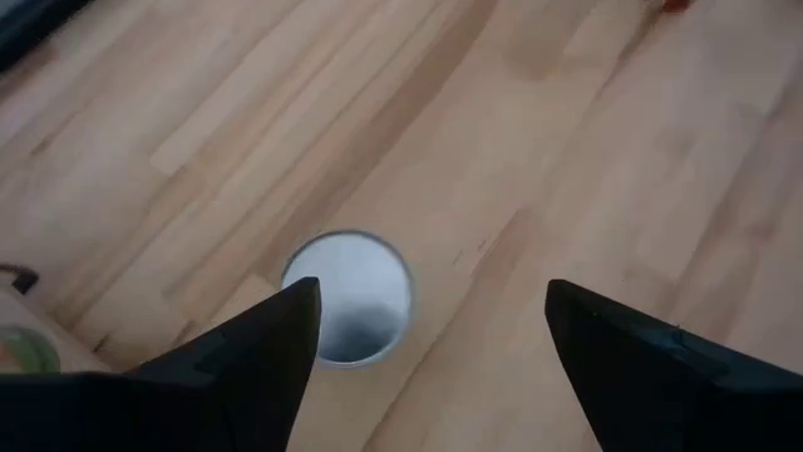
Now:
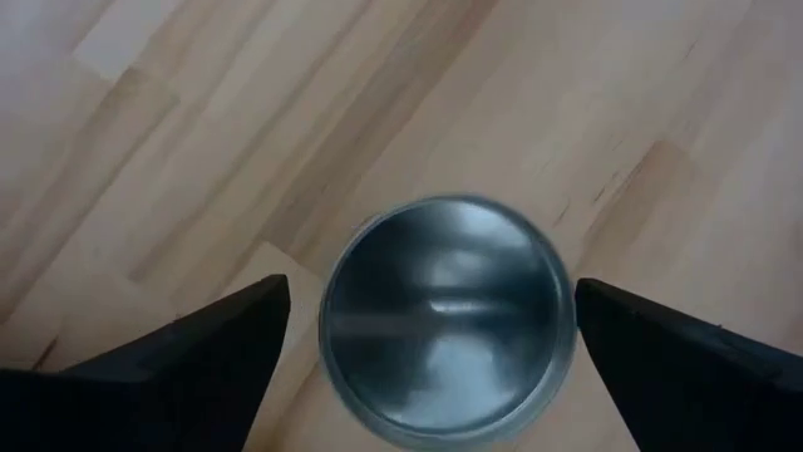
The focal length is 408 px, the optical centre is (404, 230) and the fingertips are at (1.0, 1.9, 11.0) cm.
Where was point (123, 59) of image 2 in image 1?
[178, 161]
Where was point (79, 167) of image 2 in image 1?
[138, 227]
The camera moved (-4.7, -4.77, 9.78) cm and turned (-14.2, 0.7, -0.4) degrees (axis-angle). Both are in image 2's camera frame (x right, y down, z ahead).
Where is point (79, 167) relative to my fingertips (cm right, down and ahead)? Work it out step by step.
Same point in image 1: (138, 227)
Lens distortion: small
Without the rotation = (138, 227) rotated by (14.2, -0.7, 0.4) degrees = (122, 121)
Parallax in y = 121 - 167 = -46 px
Pixels from centre = 121 - 230 = -109 px
Depth = (focal length * move down - pixels from centre * move ahead) / parallax = (408 * (-4.77) - (-109) * 9.78) / (-46) = (-1946.16 - (-1066.02)) / (-46) = -880.14 / (-46) = 19.1 cm
Right of the camera ~ -15.4 cm
Down from the camera ~ -3.0 cm
From the fingertips = (right, down, depth) - fingertips = (-15.4, -3.0, 19.1) - (1.0, 1.9, 11.0) = (-16.4, -4.9, 8.1) cm
Would the fingertips close on that exact spot? no
